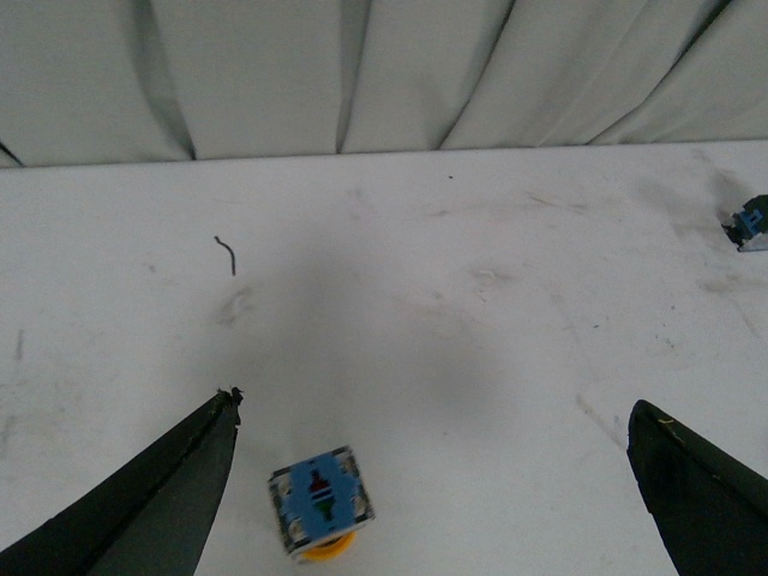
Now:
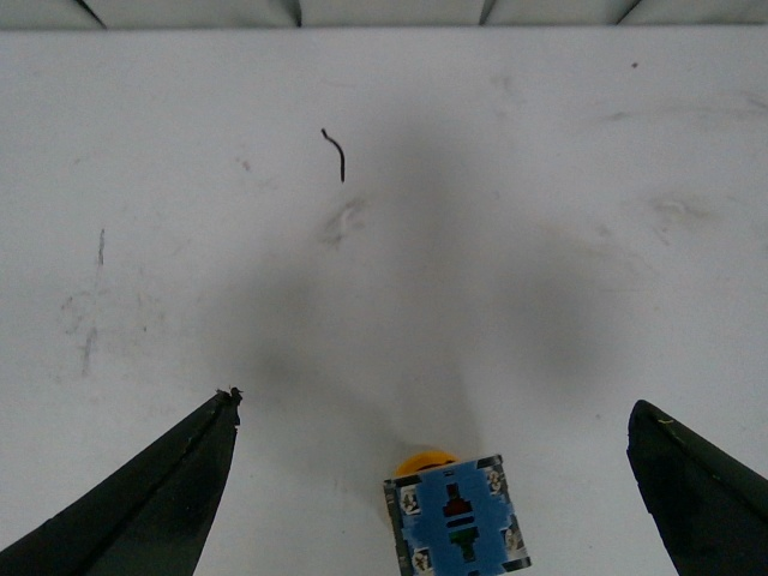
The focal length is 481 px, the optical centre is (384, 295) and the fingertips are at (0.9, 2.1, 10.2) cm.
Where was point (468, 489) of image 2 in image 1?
[326, 471]
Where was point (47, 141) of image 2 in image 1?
out of view
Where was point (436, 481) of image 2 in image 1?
[302, 469]
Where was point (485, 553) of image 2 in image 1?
[340, 513]
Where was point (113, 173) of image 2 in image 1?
[31, 282]
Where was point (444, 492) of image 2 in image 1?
[308, 476]
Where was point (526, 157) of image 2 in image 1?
[376, 247]
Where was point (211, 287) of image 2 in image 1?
[123, 368]
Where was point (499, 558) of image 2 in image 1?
[351, 515]
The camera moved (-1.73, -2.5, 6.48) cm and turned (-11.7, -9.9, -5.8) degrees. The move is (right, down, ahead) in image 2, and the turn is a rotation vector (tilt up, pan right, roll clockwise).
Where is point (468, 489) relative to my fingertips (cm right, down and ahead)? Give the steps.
Same point in image 1: (326, 471)
Lens distortion: small
Without the rotation = (326, 471) rotated by (11.7, 9.9, 5.8) degrees = (399, 363)
Parallax in y = 363 − 489 = -126 px
Pixels from centre = 363 − 295 = 68 px
Depth = (focal length × move down − pixels from centre × move ahead) ÷ parallax = (481 × (-2.5) − 68 × 6.48) ÷ (-126) = (-1202.5 − 440.64) ÷ (-126) = -1643.14 ÷ (-126) = 13.0 cm
Right of the camera = (x − centre x) × depth ÷ focal length = (468 − 384) × 13.0 ÷ 481 = 2.3 cm
Down from the camera = (y − centre y) × depth ÷ focal length = (489 − 295) × 13.0 ÷ 481 = 5.2 cm
Offset = (right, down, depth) − fingertips = (2.3, 5.2, 13.0) − (0.9, 2.1, 10.2) = (1.4, 3.1, 2.8) cm
Between the fingers? no
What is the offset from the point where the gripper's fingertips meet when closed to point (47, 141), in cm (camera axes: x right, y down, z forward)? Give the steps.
Same point in image 1: out of view, so can't triangulate
Estimated depth ≈ 25.4 cm
Right of the camera ≈ -18.1 cm
Down from the camera ≈ -8.3 cm
Offset = (right, down, depth) − fingertips = (-18.1, -8.3, 25.4) − (0.9, 2.1, 10.2) = (-19.0, -10.4, 15.2) cm
Between the fingers? no
